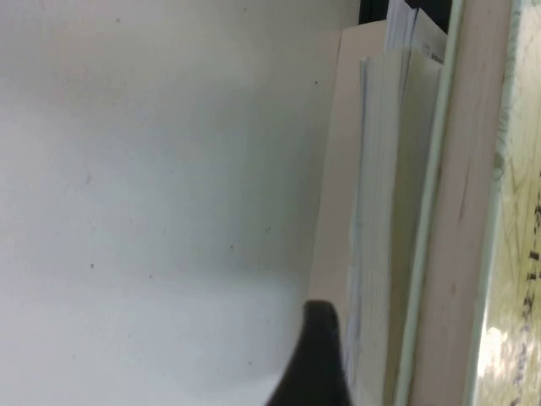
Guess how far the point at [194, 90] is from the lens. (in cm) 24 cm from the camera.
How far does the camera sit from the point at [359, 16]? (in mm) I'd say 334 mm.
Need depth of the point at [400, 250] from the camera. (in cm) Looks like 23 cm.
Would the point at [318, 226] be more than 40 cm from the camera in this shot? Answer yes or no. No
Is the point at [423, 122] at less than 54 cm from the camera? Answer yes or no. Yes
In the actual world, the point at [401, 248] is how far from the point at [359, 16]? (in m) About 0.18 m.
